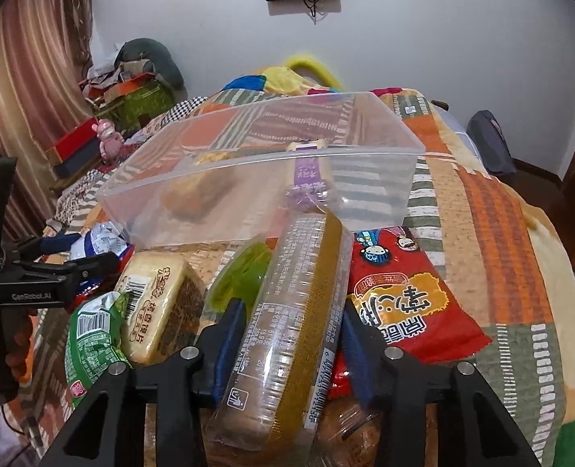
From the camera's point of view, is the tan cake slice pack at (159, 300) or the bin wall at (255, 203) farther away? Answer: bin wall
Work out whether the spot at pixel (93, 173) or the spot at pixel (289, 154) is the more distant one. Answer: spot at pixel (93, 173)
Does the spot at pixel (378, 83) appear deeper in the image than the spot at pixel (305, 397)? Answer: yep
Now find how far the spot at pixel (93, 173) is from the bin wall at (255, 203). (Unit: mm) Number only. Answer: 1002
What distance separates the spot at pixel (259, 115) from the camera? (Unit: mm) Number only. Answer: 269
The spot at pixel (393, 153) is how far from the camera? (Unit: mm) Number only. Answer: 136
How far is the spot at pixel (255, 289) from me, looking through this camera? (Unit: mm) Number only. Answer: 123
How far do you reckon the tan cake slice pack at (159, 300) is from the spot at pixel (289, 154)? (Unit: mm) Number only. Answer: 115
